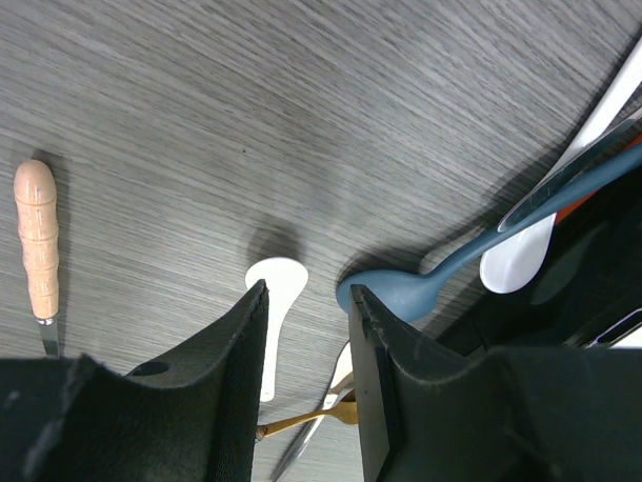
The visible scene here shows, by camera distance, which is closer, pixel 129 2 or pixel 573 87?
pixel 129 2

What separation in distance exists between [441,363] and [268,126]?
0.305 feet

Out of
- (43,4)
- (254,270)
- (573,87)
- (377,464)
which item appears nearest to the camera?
(377,464)

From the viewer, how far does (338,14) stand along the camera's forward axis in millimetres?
115

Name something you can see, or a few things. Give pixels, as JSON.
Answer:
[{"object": "small white ceramic spoon", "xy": [275, 284]}]

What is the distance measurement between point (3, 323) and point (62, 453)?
19.7cm

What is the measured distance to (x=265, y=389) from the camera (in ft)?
0.771

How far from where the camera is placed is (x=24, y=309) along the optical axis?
0.179 meters

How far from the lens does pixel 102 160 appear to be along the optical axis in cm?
13.7

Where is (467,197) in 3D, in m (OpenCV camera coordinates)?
(0.057, -0.017, 0.161)

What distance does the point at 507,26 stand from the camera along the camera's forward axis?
12.1 cm

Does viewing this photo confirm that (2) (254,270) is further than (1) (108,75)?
Yes

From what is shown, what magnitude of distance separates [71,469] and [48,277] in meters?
0.149

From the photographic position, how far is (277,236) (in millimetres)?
165

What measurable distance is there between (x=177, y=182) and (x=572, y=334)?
155 millimetres

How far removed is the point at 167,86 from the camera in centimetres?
12.3

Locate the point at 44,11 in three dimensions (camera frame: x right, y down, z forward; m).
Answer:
(-0.073, -0.061, 0.108)

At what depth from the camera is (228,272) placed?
0.176 meters
